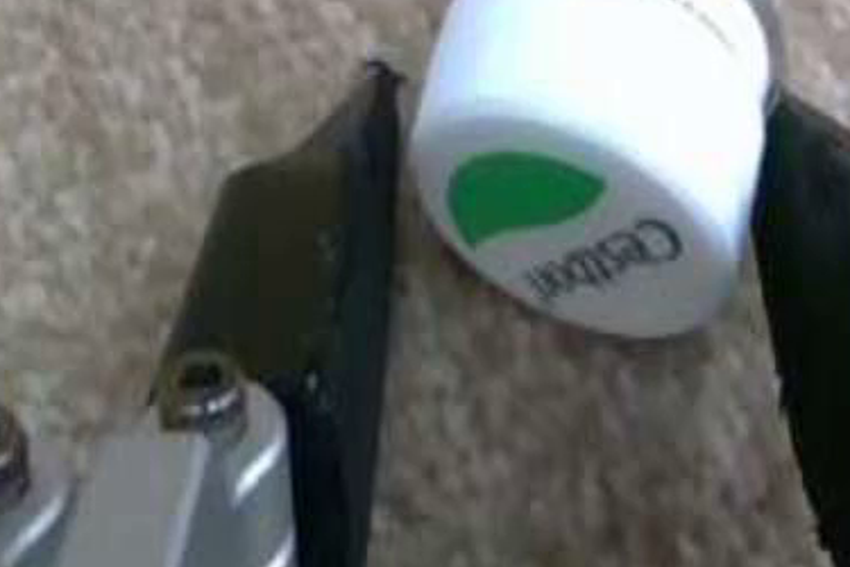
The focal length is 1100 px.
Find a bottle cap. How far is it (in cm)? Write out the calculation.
Position in the image: (585, 150)
Endpoints: (429, 72), (759, 155)
Size in the image = sqrt((759 - 429)^2 + (155 - 72)^2) = 340 px
True size ≈ 3.2 cm
Depth = focal length * true size / size in the image = 1100 * 3.2 / 340 = 10.4 cm
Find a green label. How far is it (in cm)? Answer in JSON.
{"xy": [502, 189], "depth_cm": 10.3}
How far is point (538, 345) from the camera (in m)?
0.116
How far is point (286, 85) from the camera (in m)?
0.125
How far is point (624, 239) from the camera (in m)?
0.103
